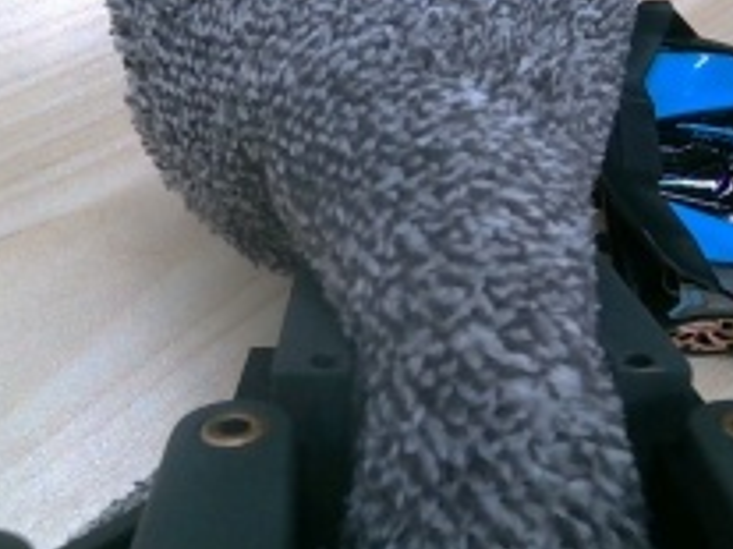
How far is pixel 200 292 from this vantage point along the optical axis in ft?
0.500

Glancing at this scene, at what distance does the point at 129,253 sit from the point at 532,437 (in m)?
0.108

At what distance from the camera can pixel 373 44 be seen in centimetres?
8.9

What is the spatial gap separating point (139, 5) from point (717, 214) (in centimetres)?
11.2

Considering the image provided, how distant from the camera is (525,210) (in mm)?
78

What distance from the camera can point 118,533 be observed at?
71 millimetres

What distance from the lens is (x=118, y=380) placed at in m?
0.142

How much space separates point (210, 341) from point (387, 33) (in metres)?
0.079

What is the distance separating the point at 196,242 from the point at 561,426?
0.106 meters

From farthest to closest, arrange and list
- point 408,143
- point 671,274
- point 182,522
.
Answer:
1. point 671,274
2. point 408,143
3. point 182,522

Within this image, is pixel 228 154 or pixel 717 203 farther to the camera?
pixel 717 203

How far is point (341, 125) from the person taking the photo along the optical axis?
86mm

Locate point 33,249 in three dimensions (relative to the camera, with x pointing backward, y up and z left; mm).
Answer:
(-150, 5, 65)

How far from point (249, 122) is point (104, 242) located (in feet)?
0.239

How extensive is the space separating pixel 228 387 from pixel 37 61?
87 mm

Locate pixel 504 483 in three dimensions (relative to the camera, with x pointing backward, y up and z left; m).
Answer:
(-0.065, -0.018, -0.012)

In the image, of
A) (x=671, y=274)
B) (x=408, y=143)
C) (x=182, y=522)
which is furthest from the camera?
(x=671, y=274)

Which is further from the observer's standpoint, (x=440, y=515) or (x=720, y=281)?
(x=720, y=281)

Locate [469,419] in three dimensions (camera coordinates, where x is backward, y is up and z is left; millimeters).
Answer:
(-68, -13, -9)

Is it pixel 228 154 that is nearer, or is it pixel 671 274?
pixel 228 154

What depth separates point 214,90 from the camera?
9.5 centimetres

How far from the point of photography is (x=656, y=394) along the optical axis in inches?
3.03

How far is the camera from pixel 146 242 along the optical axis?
15.5 cm
